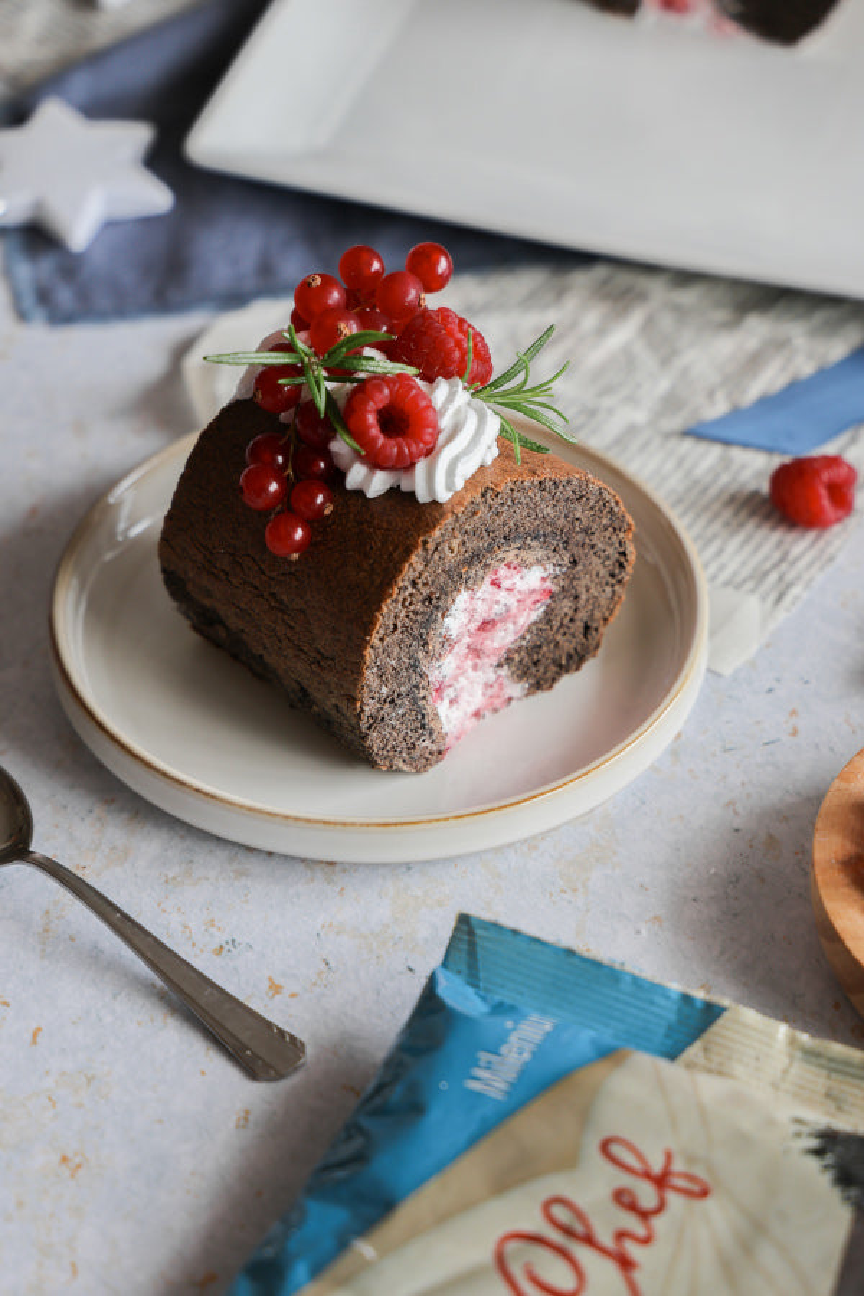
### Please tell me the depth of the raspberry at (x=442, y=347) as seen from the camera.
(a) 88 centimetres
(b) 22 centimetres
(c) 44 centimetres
(c) 44 centimetres

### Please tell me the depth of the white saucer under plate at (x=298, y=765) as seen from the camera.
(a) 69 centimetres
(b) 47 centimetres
(b) 47 centimetres

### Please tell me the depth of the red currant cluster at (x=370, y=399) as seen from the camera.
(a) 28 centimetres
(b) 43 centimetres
(b) 43 centimetres

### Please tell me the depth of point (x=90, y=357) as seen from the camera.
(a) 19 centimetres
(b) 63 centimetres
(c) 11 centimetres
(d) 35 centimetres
(b) 63 centimetres

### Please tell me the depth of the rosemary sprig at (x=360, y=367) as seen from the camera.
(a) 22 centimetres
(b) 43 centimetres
(b) 43 centimetres

